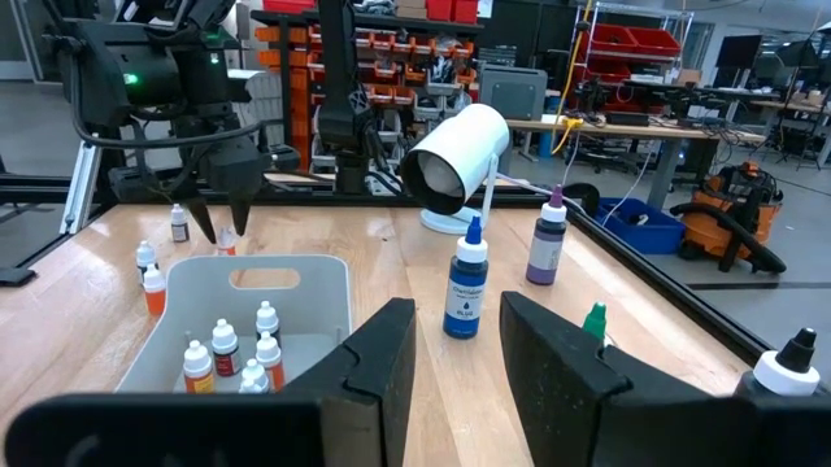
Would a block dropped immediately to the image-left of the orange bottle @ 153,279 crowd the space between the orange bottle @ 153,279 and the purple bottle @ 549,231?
no
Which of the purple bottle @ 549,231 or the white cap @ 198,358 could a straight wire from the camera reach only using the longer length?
the purple bottle
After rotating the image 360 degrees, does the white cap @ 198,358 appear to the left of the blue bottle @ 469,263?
yes
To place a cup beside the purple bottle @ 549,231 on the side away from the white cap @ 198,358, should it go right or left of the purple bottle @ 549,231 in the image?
right
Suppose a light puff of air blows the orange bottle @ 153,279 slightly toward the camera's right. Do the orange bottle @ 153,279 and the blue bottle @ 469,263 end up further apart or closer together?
closer together
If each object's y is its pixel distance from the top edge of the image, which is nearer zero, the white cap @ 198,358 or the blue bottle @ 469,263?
the blue bottle
